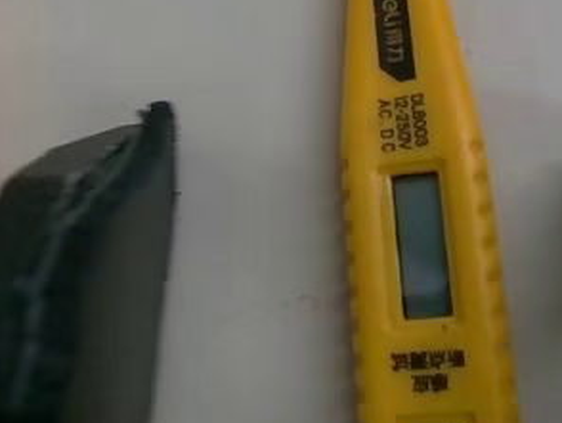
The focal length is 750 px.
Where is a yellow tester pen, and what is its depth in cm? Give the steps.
Pixel: (413, 226)
Endpoints: (343, 168), (481, 154)
Span in the image = sqrt((481 - 343)^2 + (168 - 154)^2) = 139 px
Actual span ≈ 1.7 cm
Depth = focal length * actual span / span in the image = 750 * 1.7 / 139 = 9.2 cm
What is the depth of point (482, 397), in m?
0.085
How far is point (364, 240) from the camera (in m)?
0.092
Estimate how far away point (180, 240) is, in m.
0.101
